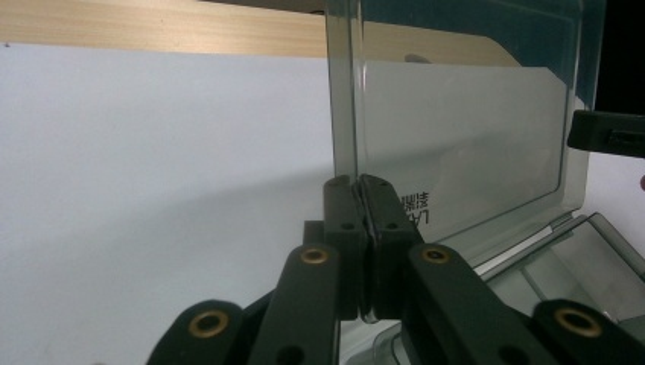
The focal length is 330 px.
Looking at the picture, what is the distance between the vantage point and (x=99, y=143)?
154 mm

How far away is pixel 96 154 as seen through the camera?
151 millimetres

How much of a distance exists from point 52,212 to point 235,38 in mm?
202

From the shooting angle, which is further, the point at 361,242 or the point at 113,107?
the point at 113,107

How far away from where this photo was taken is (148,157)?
0.525 feet

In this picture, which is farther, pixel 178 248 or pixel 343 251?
pixel 178 248

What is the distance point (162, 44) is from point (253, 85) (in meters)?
0.084

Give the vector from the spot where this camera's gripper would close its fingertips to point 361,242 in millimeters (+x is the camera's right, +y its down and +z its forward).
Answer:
(0, 7, -35)

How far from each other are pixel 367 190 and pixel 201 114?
130 millimetres

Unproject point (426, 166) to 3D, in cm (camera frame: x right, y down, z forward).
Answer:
(4.8, -0.8, 15.3)

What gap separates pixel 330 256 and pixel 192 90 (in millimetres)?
164

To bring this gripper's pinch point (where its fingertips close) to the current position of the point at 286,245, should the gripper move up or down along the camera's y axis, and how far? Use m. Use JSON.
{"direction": "down", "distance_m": 0.023}

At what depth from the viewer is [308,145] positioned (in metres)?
0.207

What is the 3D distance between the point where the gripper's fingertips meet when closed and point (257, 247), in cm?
6.2

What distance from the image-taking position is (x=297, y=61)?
0.253m

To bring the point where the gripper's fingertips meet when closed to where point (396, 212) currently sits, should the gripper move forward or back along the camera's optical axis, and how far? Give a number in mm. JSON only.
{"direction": "back", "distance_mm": 29}

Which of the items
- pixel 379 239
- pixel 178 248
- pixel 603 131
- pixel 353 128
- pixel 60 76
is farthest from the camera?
pixel 603 131

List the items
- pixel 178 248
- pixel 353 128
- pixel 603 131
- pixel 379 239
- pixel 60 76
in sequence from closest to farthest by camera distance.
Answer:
1. pixel 379 239
2. pixel 353 128
3. pixel 178 248
4. pixel 60 76
5. pixel 603 131

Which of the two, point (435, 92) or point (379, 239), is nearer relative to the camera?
point (379, 239)

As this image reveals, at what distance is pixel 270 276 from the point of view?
0.492 feet

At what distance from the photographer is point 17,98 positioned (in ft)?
0.498

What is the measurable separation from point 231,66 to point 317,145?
0.081m

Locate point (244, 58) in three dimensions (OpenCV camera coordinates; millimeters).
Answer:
(-55, -87, 231)

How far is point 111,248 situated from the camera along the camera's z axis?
131 millimetres

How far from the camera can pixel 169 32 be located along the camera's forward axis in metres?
0.251

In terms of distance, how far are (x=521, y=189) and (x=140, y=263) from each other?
0.694 feet

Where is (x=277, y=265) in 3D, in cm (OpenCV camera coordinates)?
(-2.1, 3.9, 15.4)
